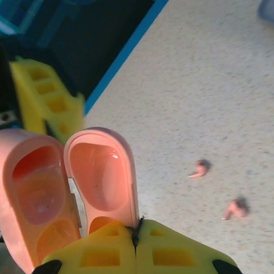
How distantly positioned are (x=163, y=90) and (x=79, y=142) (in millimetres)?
439

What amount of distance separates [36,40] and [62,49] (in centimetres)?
6.5

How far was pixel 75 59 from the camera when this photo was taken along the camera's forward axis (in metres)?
0.670

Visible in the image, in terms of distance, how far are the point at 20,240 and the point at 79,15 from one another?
0.654 metres

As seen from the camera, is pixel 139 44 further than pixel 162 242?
Yes

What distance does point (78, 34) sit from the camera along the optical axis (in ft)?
2.101

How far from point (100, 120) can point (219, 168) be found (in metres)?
0.361

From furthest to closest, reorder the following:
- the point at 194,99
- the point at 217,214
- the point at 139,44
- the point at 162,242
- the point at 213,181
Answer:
the point at 139,44 → the point at 194,99 → the point at 213,181 → the point at 217,214 → the point at 162,242

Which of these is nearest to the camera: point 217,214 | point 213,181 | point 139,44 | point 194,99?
point 217,214

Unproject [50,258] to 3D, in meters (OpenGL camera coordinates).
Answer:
(-0.023, -0.032, -0.062)

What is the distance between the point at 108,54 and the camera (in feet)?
2.303

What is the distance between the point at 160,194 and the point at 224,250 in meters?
0.133

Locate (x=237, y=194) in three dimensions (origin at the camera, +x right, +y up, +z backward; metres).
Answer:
(0.131, -0.074, -0.313)

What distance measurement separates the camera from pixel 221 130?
367 mm

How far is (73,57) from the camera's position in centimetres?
66.6

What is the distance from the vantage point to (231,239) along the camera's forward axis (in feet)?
0.973

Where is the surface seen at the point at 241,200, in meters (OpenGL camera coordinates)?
(0.134, -0.081, -0.307)

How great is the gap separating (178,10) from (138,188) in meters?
0.419

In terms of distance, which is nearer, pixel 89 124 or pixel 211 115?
pixel 211 115

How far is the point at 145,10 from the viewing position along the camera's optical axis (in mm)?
681

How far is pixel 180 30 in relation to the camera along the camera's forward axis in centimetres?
53.5

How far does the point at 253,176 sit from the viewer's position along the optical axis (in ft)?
1.012

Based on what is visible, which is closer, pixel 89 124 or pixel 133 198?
pixel 133 198
